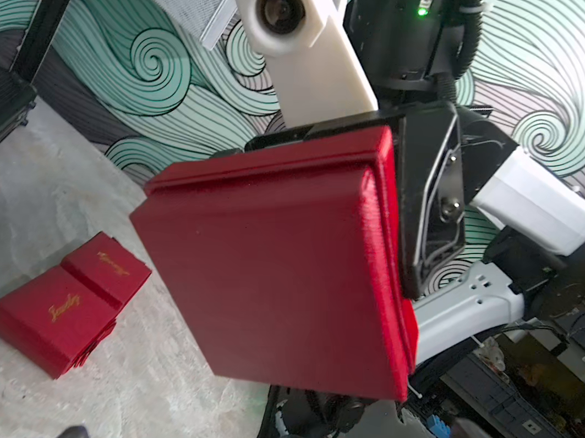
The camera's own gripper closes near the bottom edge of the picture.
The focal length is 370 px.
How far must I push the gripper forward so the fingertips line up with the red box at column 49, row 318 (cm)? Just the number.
21.7

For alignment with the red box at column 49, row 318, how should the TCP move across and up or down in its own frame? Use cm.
20.9 left / 14.6 down

